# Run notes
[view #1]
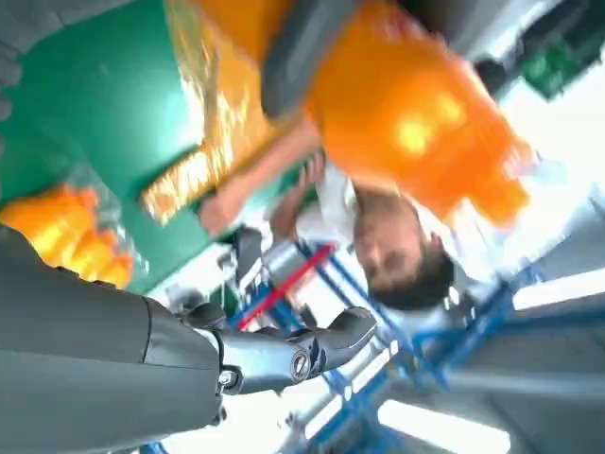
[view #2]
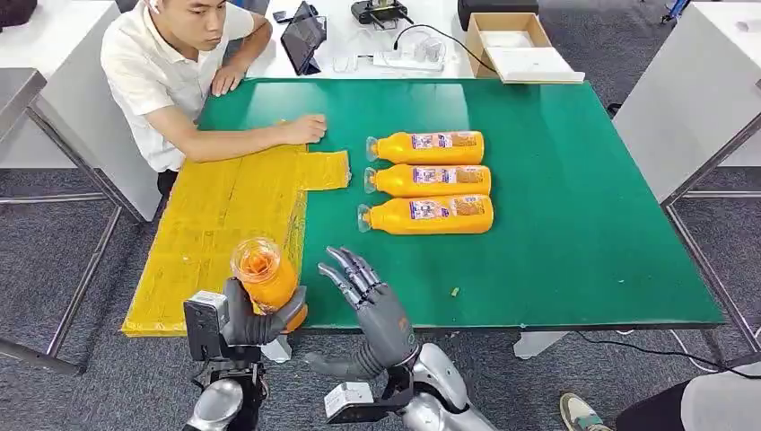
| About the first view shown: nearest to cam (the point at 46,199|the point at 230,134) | point at 46,199 |
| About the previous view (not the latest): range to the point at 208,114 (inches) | 19.7 |
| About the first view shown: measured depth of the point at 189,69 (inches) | 16.1 |
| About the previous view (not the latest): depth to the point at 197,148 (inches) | 22.0 |
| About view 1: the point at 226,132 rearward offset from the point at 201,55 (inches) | 6.6 |
